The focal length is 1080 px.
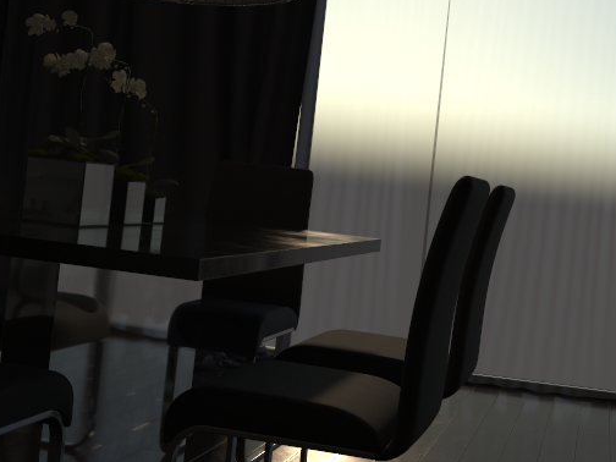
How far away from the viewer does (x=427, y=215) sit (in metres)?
5.38

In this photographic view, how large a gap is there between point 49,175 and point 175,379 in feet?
2.91

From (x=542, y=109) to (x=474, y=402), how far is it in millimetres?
1484

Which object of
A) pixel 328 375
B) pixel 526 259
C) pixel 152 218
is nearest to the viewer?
pixel 328 375

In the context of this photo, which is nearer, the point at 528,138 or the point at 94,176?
the point at 94,176

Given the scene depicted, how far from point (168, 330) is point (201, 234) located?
45cm

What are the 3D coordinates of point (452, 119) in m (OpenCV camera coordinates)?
(0.73, -0.56, 5.36)

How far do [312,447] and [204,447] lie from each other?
5.16 feet

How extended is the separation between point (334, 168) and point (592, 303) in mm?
1458

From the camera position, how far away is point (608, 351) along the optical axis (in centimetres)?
522

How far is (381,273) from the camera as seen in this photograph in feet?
17.8

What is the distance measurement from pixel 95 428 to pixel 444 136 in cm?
308

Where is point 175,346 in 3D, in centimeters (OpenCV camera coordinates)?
(-38, 33, 312)

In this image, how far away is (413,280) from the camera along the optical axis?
17.7 feet

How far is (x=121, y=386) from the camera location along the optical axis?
9.18 ft

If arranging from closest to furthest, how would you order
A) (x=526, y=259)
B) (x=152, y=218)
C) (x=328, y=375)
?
(x=328, y=375), (x=152, y=218), (x=526, y=259)

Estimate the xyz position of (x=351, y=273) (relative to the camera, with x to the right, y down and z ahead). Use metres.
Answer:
(0.22, 0.21, 5.49)

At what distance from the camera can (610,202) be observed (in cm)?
519

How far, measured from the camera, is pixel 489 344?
534 centimetres

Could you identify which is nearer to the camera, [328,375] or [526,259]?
[328,375]

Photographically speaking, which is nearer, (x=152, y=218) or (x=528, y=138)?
(x=152, y=218)

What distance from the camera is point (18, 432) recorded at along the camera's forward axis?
244cm

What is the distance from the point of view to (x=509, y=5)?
5.27 meters
